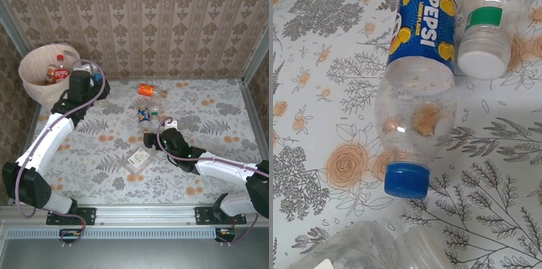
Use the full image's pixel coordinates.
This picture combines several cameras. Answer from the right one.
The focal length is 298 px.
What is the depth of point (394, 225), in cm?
22.3
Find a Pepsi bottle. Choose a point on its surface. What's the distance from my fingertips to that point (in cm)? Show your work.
Where the fingertips would meet: pixel (407, 208), depth: about 9.3 cm
Pepsi bottle: pixel (420, 65), depth: about 21.7 cm
Forward = object depth - fingertip depth = 21.7 - 9.3 = 12.4 cm
Right of the fingertips: about 1.1 cm
Down from the fingertips: about -5.7 cm
Straight-line distance = sqrt(forward^2 + right^2 + down^2) = sqrt(12.4^2 + 1.1^2 + (-5.7)^2) = 13.7 cm
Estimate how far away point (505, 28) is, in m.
0.236
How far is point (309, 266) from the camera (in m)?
0.174
